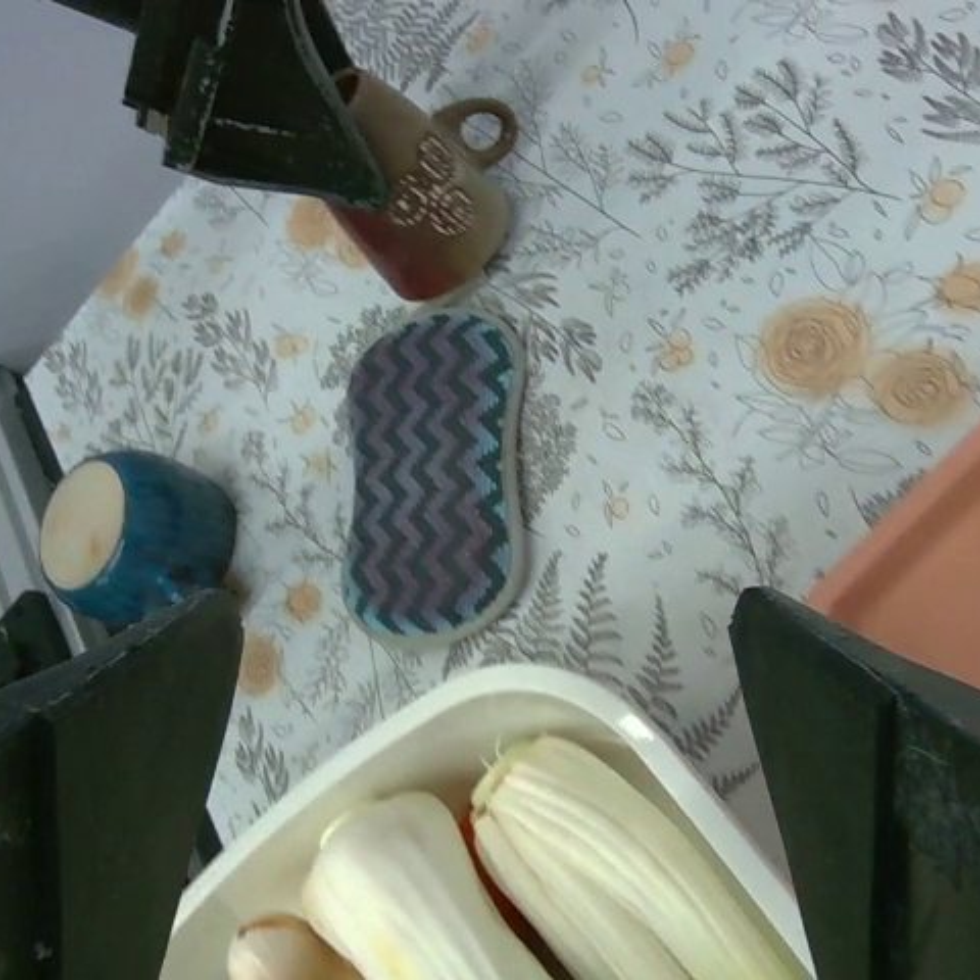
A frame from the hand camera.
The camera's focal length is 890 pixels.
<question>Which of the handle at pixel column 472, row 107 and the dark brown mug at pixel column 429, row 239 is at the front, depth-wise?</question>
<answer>Closer: the dark brown mug</answer>
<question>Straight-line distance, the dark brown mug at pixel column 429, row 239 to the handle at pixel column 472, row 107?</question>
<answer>They're about 10.4cm apart.</answer>
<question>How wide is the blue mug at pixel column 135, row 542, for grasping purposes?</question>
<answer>My estimate is 9.1cm.</answer>
